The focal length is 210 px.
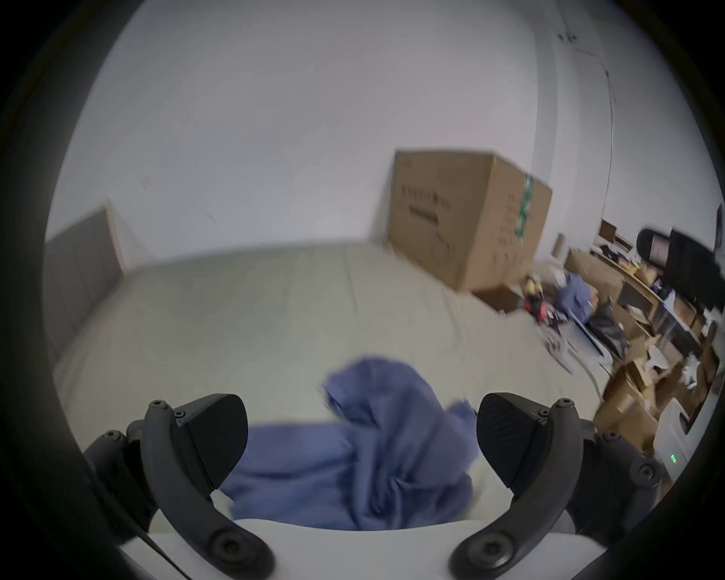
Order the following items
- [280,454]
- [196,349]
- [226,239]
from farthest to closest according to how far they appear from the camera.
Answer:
[226,239]
[196,349]
[280,454]

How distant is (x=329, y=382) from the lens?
0.383 meters

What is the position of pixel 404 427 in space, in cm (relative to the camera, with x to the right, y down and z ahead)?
(6.7, 22.0, 29.6)

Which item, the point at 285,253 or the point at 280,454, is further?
the point at 285,253

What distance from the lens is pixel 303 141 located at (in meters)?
0.788

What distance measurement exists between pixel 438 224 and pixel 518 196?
0.346 m

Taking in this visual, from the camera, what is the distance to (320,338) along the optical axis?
487mm

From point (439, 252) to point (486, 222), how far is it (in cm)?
23.7

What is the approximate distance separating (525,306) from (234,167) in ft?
4.435

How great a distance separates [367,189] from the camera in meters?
1.031

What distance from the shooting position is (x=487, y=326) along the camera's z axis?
58.0 cm

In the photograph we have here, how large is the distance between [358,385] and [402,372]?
90 millimetres

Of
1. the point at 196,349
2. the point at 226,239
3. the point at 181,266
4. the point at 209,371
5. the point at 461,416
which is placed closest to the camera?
the point at 461,416

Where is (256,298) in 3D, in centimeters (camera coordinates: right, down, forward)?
(-32.0, 2.3, 59.0)

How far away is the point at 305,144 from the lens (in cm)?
80.2

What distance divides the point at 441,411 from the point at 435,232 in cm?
69.0

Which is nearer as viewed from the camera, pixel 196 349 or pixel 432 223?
pixel 196 349

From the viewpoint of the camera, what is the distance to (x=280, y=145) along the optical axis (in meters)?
0.763

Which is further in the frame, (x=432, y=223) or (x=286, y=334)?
(x=432, y=223)

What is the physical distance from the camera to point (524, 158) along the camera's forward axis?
127.8cm

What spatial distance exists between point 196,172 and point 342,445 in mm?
1109

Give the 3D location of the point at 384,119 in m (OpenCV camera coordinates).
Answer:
(0.110, -0.862, 0.849)

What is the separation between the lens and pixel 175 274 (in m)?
0.671
